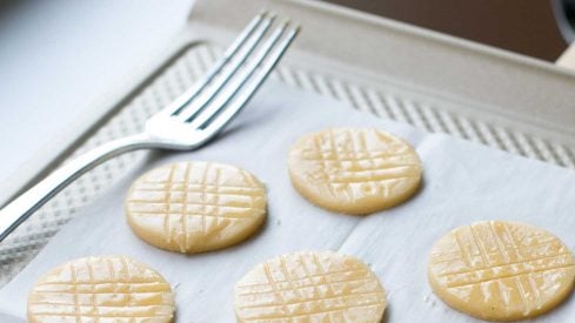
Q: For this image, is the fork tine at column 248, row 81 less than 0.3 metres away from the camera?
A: No
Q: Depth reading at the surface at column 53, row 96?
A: About 0.729 metres
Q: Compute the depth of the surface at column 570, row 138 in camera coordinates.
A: About 0.641 metres
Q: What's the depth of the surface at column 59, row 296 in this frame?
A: About 0.568 metres
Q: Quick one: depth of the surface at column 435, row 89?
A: About 0.667 metres
